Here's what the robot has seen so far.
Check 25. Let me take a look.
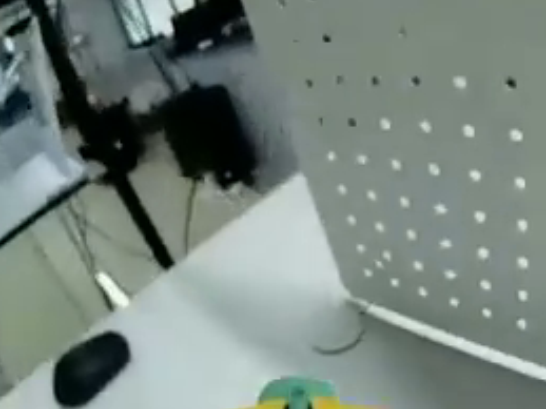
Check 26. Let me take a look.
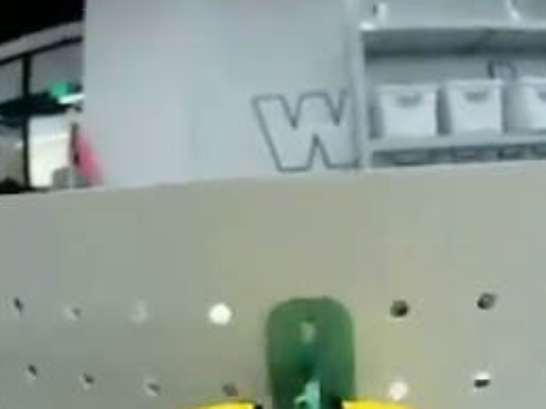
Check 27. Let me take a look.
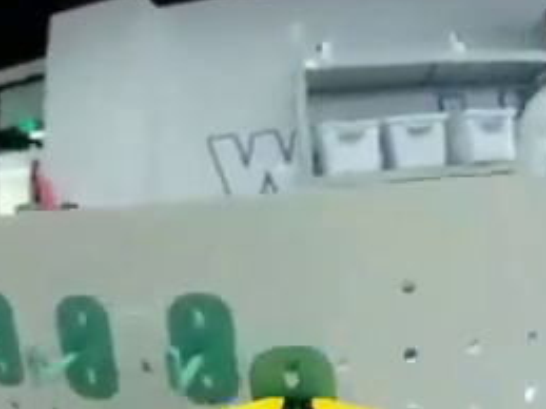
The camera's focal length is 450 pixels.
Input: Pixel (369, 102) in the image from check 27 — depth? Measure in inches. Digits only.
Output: 101.3
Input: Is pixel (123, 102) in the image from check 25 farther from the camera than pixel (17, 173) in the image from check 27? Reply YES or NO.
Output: YES
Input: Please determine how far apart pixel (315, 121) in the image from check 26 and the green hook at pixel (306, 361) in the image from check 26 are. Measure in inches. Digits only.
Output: 100.7
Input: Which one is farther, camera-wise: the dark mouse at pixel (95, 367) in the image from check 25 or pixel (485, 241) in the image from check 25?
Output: dark mouse at pixel (95, 367) in the image from check 25
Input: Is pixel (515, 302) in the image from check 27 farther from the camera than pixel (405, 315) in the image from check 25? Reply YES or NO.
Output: NO
